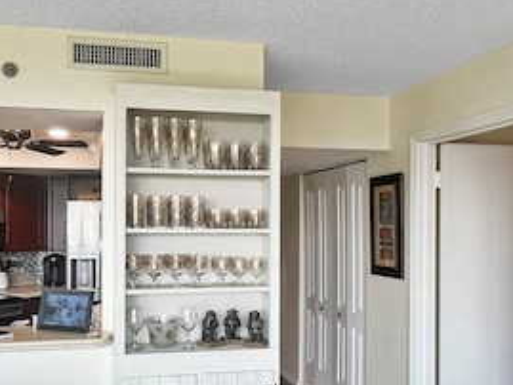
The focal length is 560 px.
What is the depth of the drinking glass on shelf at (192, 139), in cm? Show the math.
Edges: (193, 117), (191, 166)
True size ≈ 23.1 cm
Size in the image = √((193 - 191)² + (166 - 117)²) = 49 px
Depth = focal length · true size / size in the image = 560 · 23.1 / 49 = 264.0 cm
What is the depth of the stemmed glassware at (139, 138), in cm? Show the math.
Edges: (138, 115), (138, 162)
True size ≈ 21.5 cm
Size in the image = 162 - 115 = 47 px
Depth = focal length · true size / size in the image = 560 · 21.5 / 47 = 256.2 cm
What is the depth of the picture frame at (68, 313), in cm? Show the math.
Edges: (37, 310), (93, 310)
True size ≈ 26.5 cm
Size in the image = 93 - 37 = 56 px
Depth = focal length · true size / size in the image = 560 · 26.5 / 56 = 265.0 cm
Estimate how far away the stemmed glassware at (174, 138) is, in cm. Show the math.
Edges: (175, 116), (174, 167)
True size ≈ 23.8 cm
Size in the image = √((175 - 174)² + (167 - 116)²) = 51 px
Depth = focal length · true size / size in the image = 560 · 23.8 / 51 = 261.3 cm
